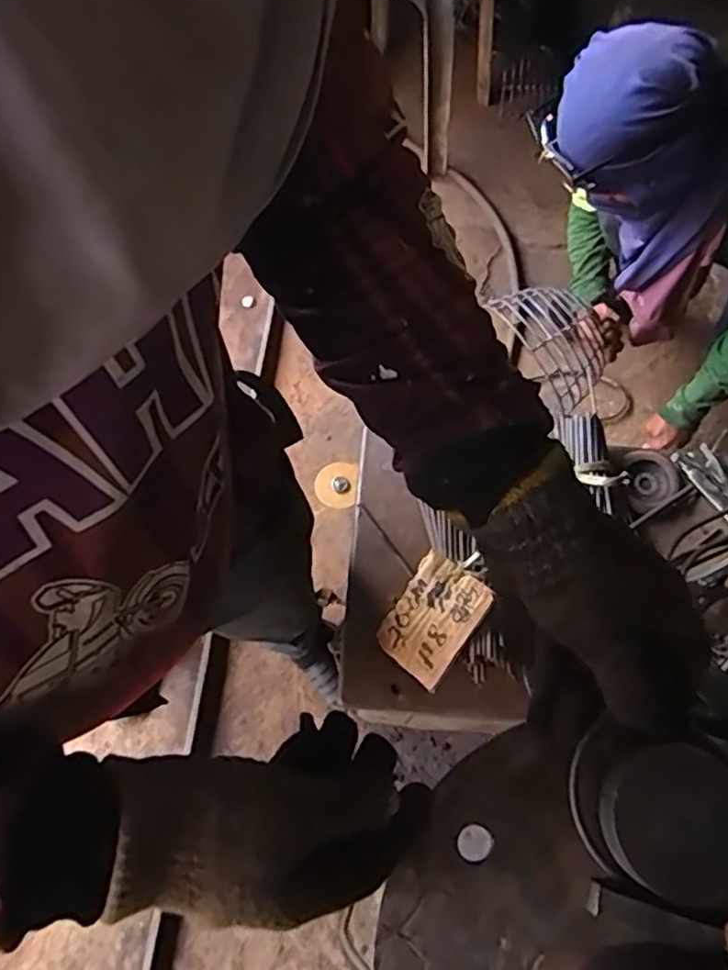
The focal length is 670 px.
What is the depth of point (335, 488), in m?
1.240
